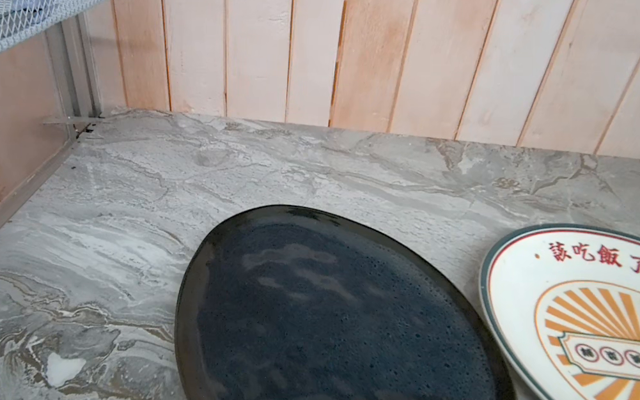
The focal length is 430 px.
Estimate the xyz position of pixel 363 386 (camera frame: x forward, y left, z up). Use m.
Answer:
(0.226, -0.020, -0.090)

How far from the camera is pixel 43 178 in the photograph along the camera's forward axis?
13.61 inches

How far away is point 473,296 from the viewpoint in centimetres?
30.0

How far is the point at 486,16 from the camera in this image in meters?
0.438

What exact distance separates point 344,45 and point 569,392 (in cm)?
33.4

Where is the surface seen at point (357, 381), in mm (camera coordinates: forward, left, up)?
(228, -17, -88)

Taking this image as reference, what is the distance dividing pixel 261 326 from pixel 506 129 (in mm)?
363

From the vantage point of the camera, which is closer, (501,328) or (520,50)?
(501,328)

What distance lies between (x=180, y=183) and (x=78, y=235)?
94 mm

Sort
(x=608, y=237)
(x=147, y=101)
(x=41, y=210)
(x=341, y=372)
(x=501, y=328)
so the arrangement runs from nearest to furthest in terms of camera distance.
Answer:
1. (x=341, y=372)
2. (x=501, y=328)
3. (x=41, y=210)
4. (x=608, y=237)
5. (x=147, y=101)

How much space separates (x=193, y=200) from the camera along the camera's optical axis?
13.43 inches

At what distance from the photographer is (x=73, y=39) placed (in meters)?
0.419

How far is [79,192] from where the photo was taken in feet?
1.090

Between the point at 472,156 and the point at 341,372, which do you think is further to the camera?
the point at 472,156

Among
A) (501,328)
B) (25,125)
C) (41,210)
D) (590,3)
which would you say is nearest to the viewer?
(501,328)

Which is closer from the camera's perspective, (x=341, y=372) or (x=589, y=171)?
(x=341, y=372)

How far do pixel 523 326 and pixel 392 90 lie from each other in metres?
0.268

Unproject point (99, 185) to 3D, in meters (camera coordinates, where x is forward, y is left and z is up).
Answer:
(0.342, 0.189, 0.011)

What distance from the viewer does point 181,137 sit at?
41.8 cm

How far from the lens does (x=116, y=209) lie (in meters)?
0.321

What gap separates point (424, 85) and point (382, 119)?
0.052 meters

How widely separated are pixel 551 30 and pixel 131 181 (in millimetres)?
410

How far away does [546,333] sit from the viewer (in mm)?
280
